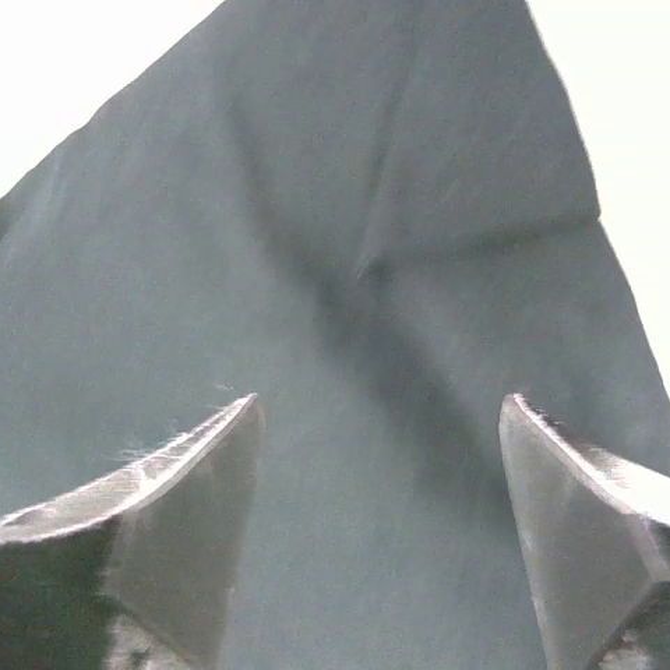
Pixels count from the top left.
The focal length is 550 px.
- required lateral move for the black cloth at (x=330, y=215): left
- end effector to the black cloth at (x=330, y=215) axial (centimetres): 10.5
